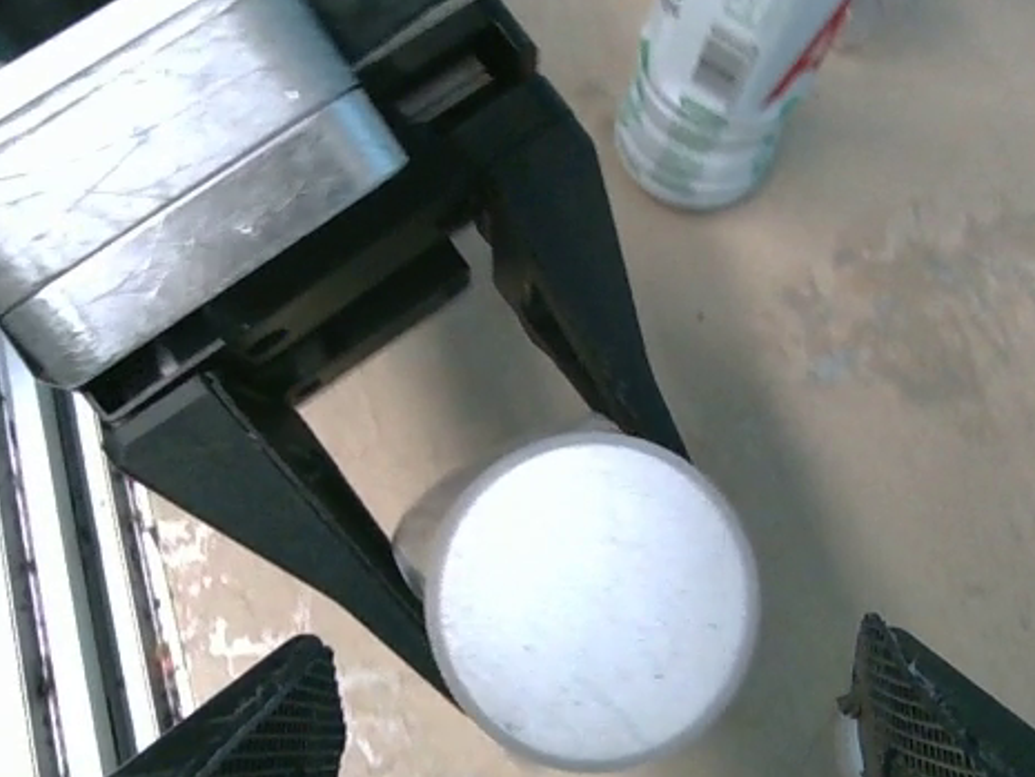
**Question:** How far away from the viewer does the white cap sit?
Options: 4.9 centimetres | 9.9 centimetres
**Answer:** 9.9 centimetres

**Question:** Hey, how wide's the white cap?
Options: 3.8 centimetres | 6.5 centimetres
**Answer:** 3.8 centimetres

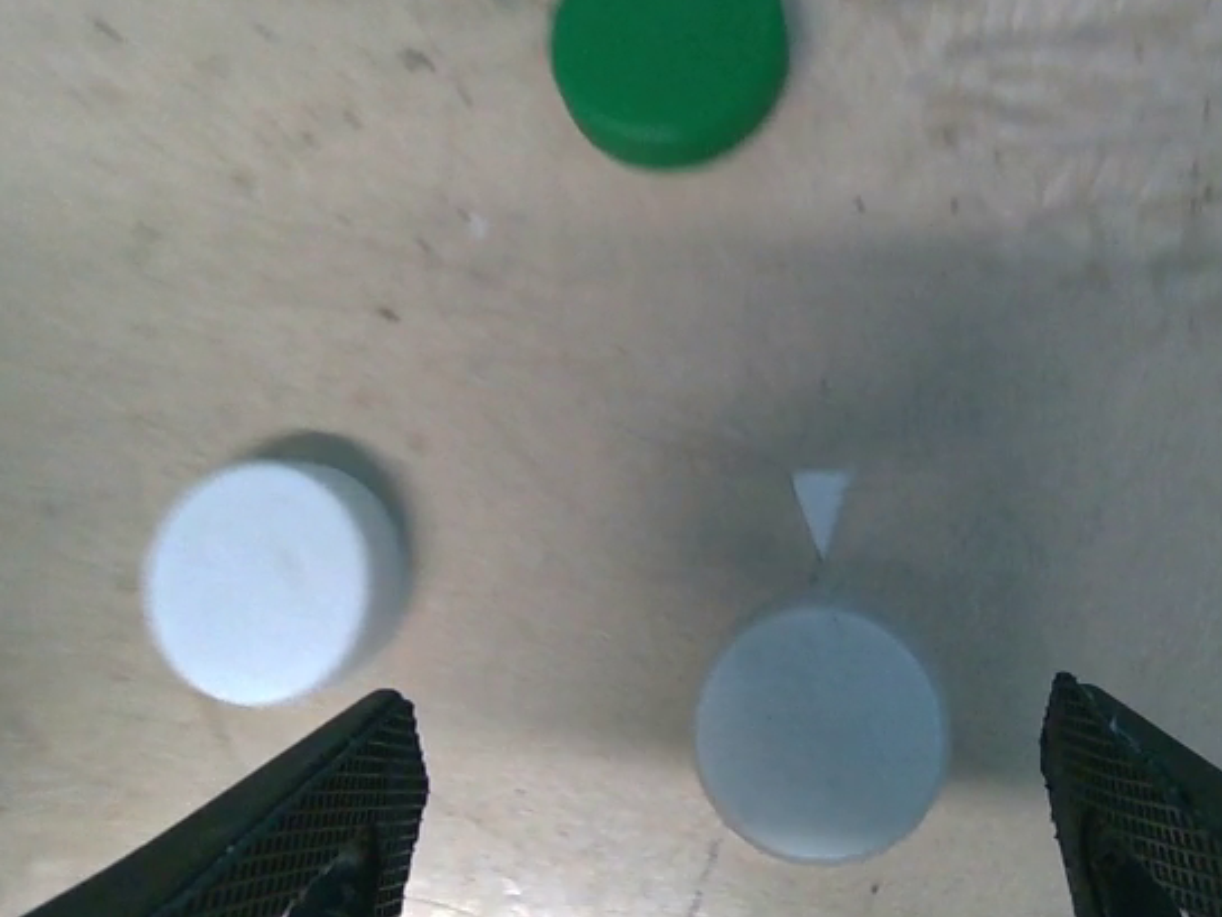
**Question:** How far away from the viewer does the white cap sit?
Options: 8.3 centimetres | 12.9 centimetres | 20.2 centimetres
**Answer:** 12.9 centimetres

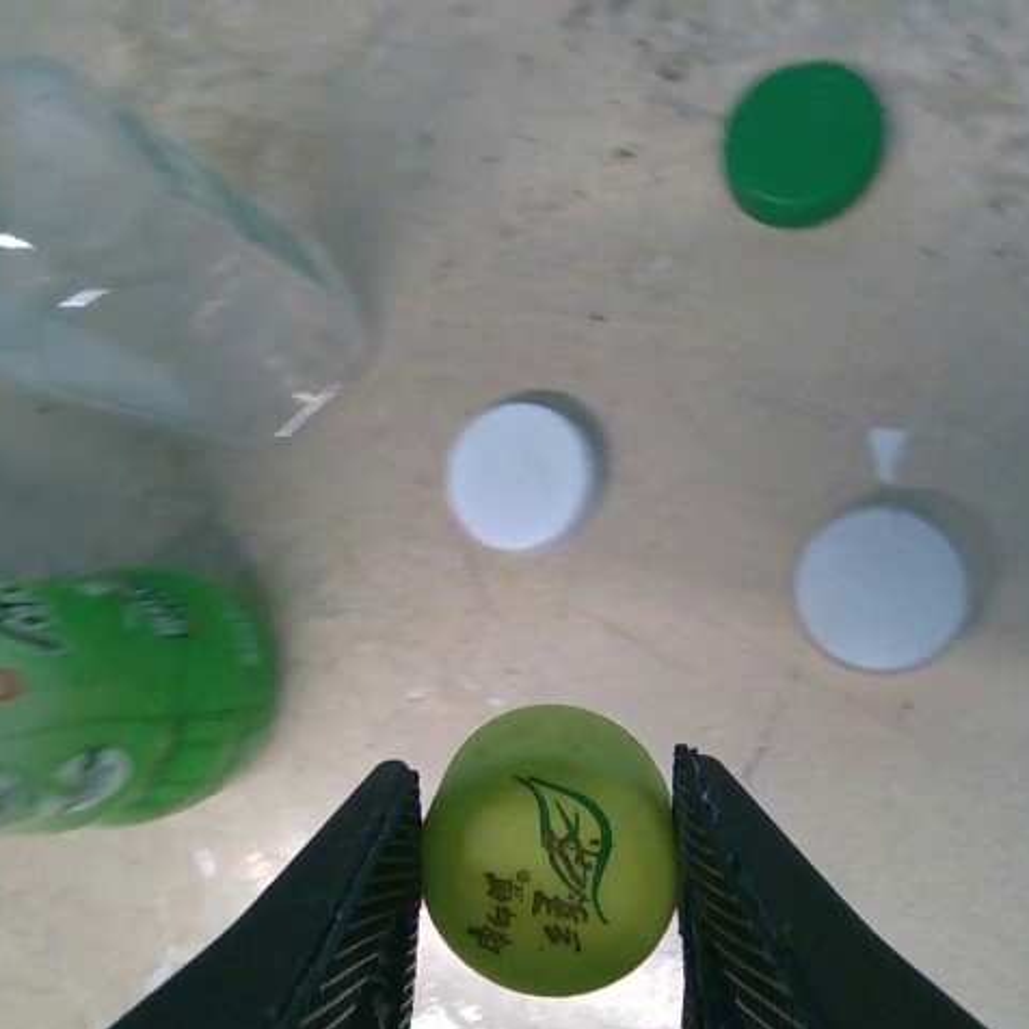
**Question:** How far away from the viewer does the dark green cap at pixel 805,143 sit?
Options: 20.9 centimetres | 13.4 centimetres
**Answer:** 20.9 centimetres

